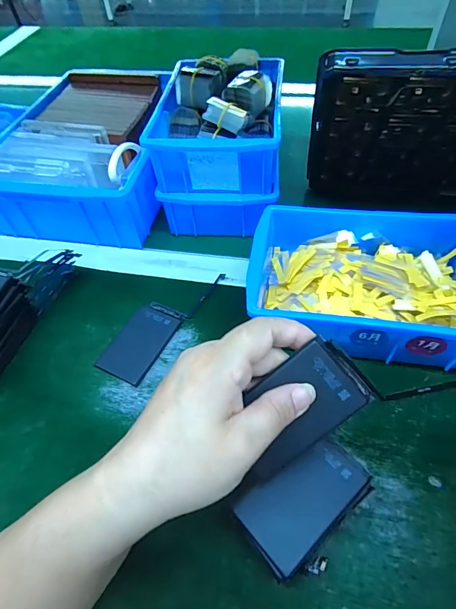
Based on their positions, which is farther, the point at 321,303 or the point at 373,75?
the point at 321,303

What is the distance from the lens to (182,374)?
17.9 centimetres

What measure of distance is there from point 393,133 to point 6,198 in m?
0.399

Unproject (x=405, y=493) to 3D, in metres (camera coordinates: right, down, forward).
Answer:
(0.127, 0.135, 0.265)

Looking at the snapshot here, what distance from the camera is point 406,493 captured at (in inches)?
10.41

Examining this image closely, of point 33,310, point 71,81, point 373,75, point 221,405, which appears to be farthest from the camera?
point 71,81

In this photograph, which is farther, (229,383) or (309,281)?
(309,281)

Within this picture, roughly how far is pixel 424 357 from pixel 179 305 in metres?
0.225

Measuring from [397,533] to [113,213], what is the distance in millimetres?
375

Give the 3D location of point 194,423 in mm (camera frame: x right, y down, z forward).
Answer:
(-15, 53, 166)

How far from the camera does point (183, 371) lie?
0.180 meters

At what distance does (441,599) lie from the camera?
9.00 inches

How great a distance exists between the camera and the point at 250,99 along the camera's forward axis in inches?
14.97

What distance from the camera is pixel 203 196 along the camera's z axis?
1.297 feet

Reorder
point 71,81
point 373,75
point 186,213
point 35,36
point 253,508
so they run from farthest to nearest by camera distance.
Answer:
point 35,36 → point 71,81 → point 186,213 → point 373,75 → point 253,508

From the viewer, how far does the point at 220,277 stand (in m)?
0.396

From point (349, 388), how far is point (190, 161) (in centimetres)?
26.8

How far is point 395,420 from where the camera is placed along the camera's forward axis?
0.296 m

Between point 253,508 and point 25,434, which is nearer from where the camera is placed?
point 253,508

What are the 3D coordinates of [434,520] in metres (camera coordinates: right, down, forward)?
(0.141, 0.147, 0.253)

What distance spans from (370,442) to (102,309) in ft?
0.908

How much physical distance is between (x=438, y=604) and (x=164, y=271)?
0.347 m

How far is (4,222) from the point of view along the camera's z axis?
1.447 ft
